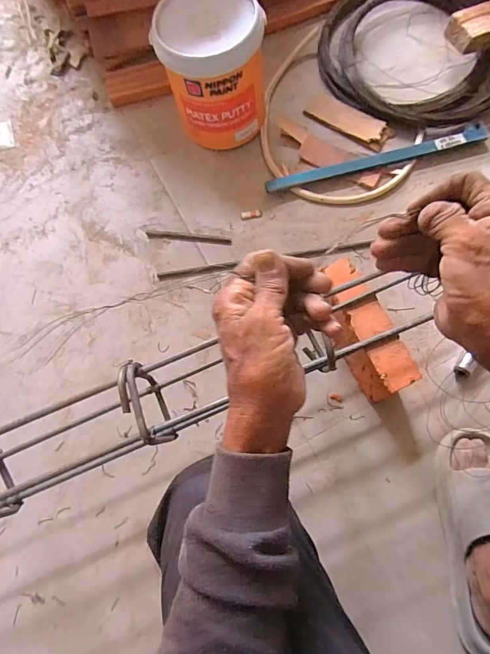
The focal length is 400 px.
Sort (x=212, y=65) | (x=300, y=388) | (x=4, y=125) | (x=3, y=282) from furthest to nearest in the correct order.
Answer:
(x=4, y=125)
(x=3, y=282)
(x=212, y=65)
(x=300, y=388)

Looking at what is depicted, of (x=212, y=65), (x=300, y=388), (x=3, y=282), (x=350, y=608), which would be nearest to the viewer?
(x=300, y=388)

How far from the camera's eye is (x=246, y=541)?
0.816 ft

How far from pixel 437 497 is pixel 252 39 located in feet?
2.231

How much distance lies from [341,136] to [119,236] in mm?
420

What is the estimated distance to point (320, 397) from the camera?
58.5cm

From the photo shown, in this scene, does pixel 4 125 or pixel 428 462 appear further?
pixel 4 125

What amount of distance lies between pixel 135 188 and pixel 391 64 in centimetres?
51.0

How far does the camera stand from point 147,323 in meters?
0.627

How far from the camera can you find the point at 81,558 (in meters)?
0.535

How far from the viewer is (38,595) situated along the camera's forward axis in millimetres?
524

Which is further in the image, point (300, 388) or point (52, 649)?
point (52, 649)

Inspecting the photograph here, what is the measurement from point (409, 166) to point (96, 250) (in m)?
0.539

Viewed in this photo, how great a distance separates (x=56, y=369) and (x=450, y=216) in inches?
22.31

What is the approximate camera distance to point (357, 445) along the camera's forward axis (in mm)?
561

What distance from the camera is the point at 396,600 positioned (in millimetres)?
495

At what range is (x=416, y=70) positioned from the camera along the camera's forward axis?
734 millimetres

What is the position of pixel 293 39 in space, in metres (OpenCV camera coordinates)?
(0.090, -0.525, 0.757)

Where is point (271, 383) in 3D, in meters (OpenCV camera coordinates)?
(0.018, 0.038, 0.263)

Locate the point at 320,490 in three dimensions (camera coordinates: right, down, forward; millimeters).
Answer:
(108, 233, 549)

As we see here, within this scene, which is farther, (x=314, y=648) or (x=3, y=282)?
(x=3, y=282)

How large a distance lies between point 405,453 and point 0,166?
81.9 cm

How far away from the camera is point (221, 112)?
0.639 m
